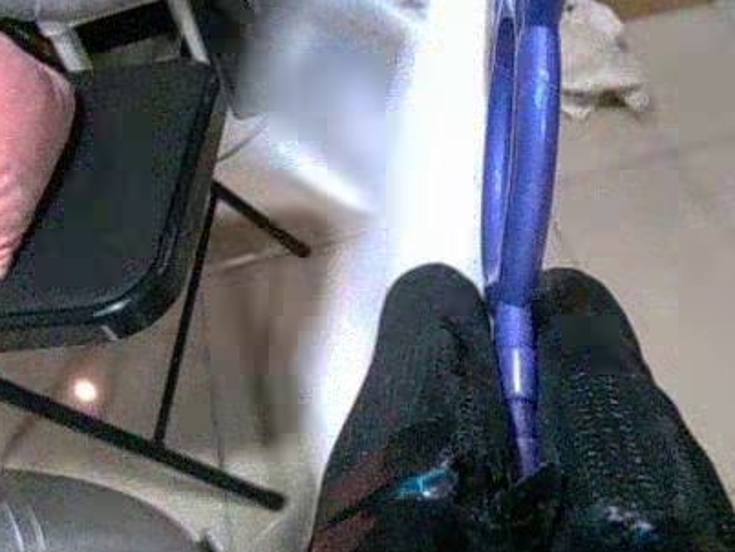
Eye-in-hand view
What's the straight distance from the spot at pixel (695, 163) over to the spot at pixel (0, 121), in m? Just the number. 0.927
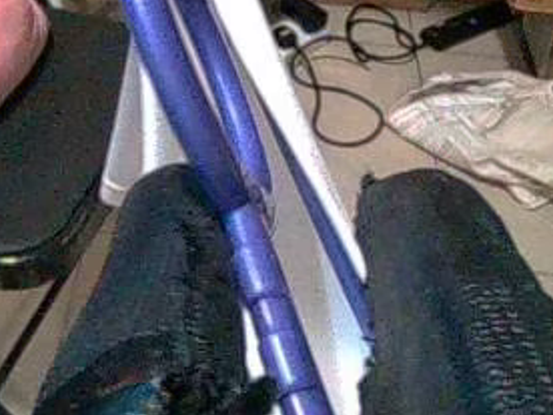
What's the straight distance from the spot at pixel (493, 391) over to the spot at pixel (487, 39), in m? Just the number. 1.577
